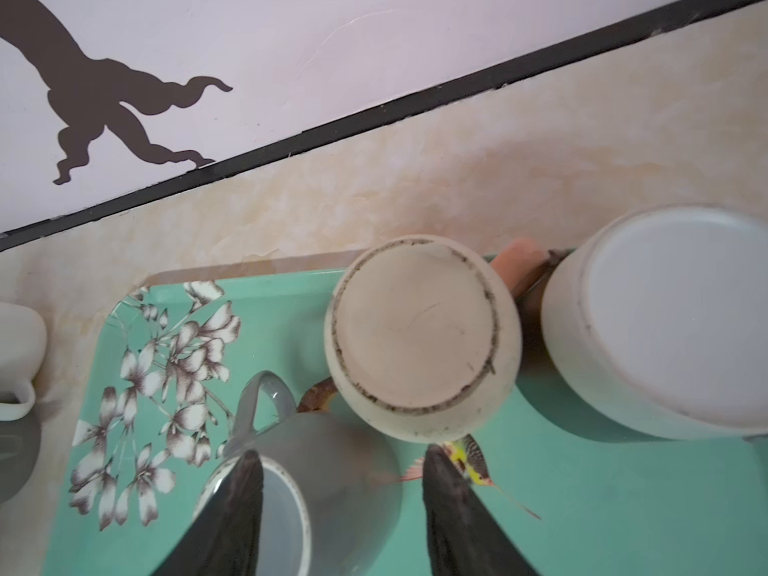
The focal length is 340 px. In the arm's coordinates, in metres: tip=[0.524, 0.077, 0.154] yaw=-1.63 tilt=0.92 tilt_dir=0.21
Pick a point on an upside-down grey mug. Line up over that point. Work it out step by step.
Upside-down grey mug: at (357, 508)
Where the gripper would land: (414, 450)
Error right in the picture ≈ -0.018 m
Error up in the picture ≈ -0.021 m
Picture right, in the arm's axes = (cos(yaw), sin(yaw)) = (cos(-1.63), sin(-1.63)) = (-0.059, -0.998)
Picture up, in the arm's axes = (-sin(yaw), cos(yaw)) = (0.998, -0.059)
Move = error right × picture right + error up × picture up = -0.018 × (-0.059, -0.998) + (-0.021) × (0.998, -0.059) = (-0.020, 0.019) m
Target = tip + move = (0.524, 0.077) + (-0.020, 0.019) = (0.504, 0.096) m
Length of the move = √((-0.020)² + 0.019²) = 0.028 m
Lined up already (within 0.02 m)? 0.028 ≥ 0.02, so no
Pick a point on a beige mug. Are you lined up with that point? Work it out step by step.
Beige mug: at (419, 337)
Where the gripper would land: (414, 450)
Error right in the picture ≈ 0.021 m
Error up in the picture ≈ 0.042 m
Picture right, in the arm's axes = (cos(yaw), sin(yaw)) = (cos(-1.63), sin(-1.63)) = (-0.059, -0.998)
Picture up, in the arm's axes = (-sin(yaw), cos(yaw)) = (0.998, -0.059)
Move = error right × picture right + error up × picture up = 0.021 × (-0.059, -0.998) + 0.042 × (0.998, -0.059) = (0.041, -0.023) m
Target = tip + move = (0.524, 0.077) + (0.041, -0.023) = (0.565, 0.054) m
Length of the move = √(0.041² + (-0.023)²) = 0.047 m
Lined up (within 0.02 m)? 0.047 ≥ 0.02, so no
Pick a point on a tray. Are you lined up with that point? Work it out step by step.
Tray: at (630, 508)
Where the gripper would land: (414, 450)
Error right in the picture ≈ 0.108 m
Error up in the picture ≈ -0.023 m
Picture right, in the arm's axes = (cos(yaw), sin(yaw)) = (cos(-1.63), sin(-1.63)) = (-0.059, -0.998)
Picture up, in the arm's axes = (-sin(yaw), cos(yaw)) = (0.998, -0.059)
Move = error right × picture right + error up × picture up = 0.108 × (-0.059, -0.998) + (-0.023) × (0.998, -0.059) = (-0.029, -0.106) m
Target = tip + move = (0.524, 0.077) + (-0.029, -0.106) = (0.495, -0.029) m
Length of the move = √((-0.029)² + (-0.106)²) = 0.110 m
Lined up (within 0.02 m)? 0.110 ≥ 0.02, so no
